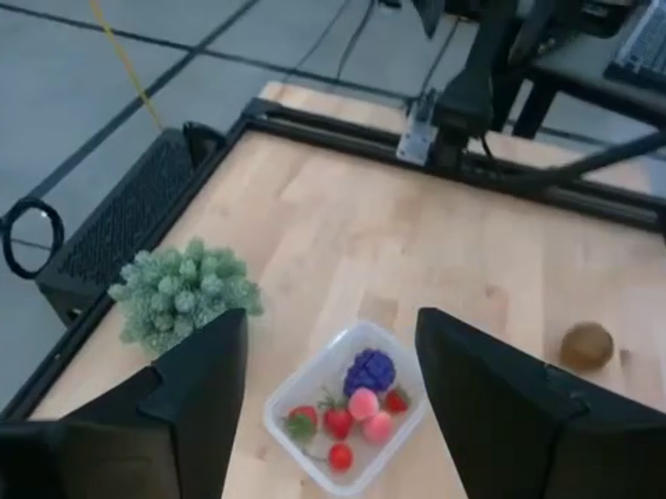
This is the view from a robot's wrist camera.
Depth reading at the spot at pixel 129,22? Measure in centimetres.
~301 centimeters
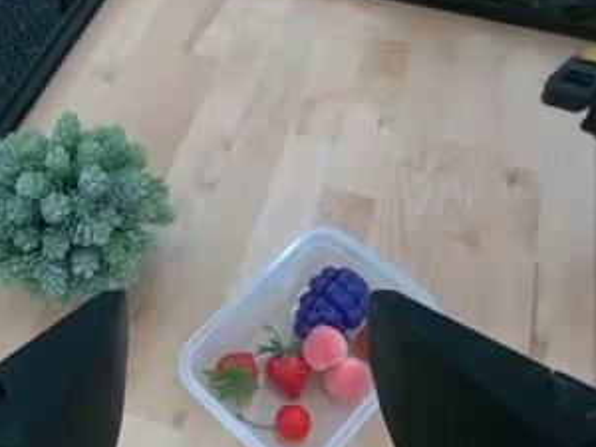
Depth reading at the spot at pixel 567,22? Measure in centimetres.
~76 centimeters
